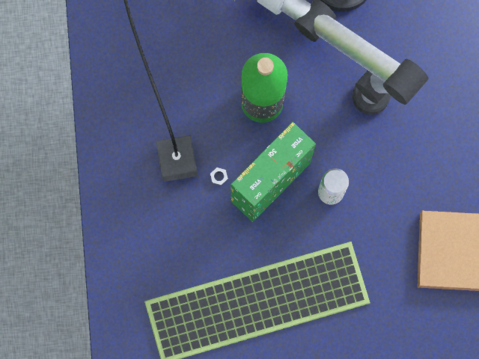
Question: Please give distance of the nut @ (223, 173) from the bottle @ (263, 87).
Answer: 0.28 m

Question: From where this photo was taken, how far away is the bottle @ (263, 87)?
Answer: 2.80 m

Question: Work out how far the can @ (333, 186) is from the camera's viewpoint.
Answer: 2.90 m

Question: Depth reading at the nut @ (223, 173)?
Answer: 3.02 m

Question: I'd like the distance from the camera to the box @ (272, 171).
Answer: 2.82 m

Question: how far away is the point at (322, 343) from the can @ (333, 186)
Answer: 0.33 m

Question: Depth to the point at (322, 343), please.
Answer: 2.98 m

